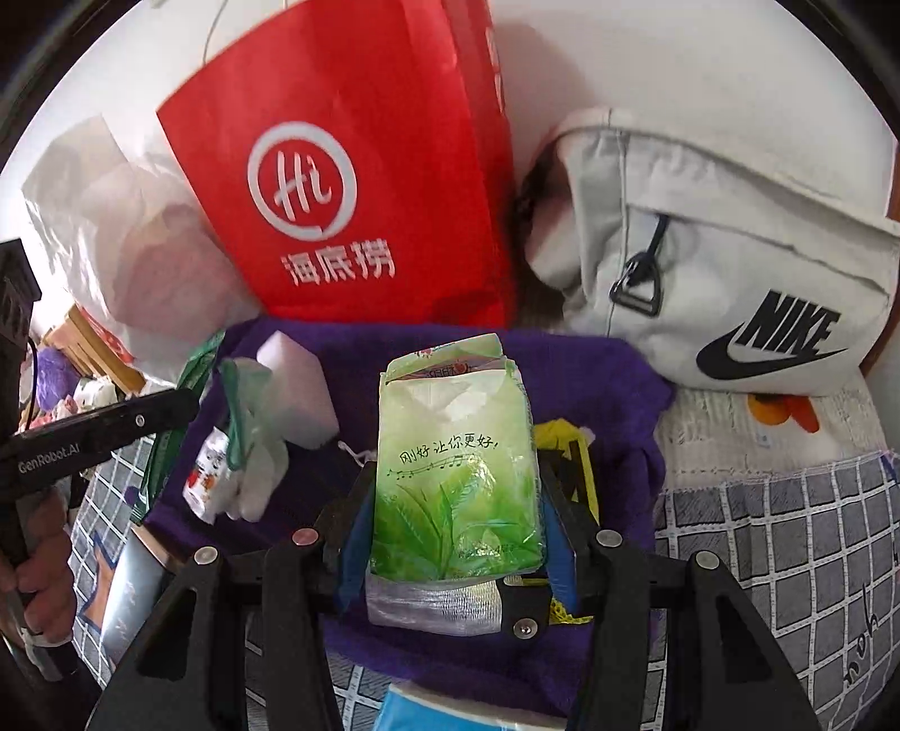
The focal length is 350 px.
From where the picture was taken, the green wipes pack is about ten centimetres away.
From where the picture was taken, the grey Nike pouch is about fifteen centimetres away.
From where the picture was taken, the red paper bag is about fifteen centimetres away.
A gripper closing on the green wipes pack needs an opening of about five centimetres.
